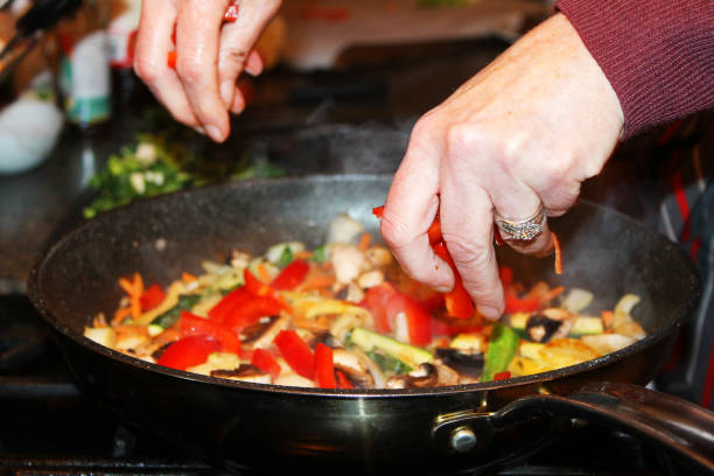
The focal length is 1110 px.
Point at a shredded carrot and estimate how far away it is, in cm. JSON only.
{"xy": [558, 254], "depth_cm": 45.7}
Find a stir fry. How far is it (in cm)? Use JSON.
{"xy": [350, 322], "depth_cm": 54.3}
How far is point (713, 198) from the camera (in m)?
0.631
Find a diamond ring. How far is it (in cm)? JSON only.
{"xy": [522, 226], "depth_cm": 40.7}
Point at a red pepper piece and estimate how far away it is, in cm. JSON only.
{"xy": [459, 292], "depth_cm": 45.6}
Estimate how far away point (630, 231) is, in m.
0.562
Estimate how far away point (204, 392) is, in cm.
41.5
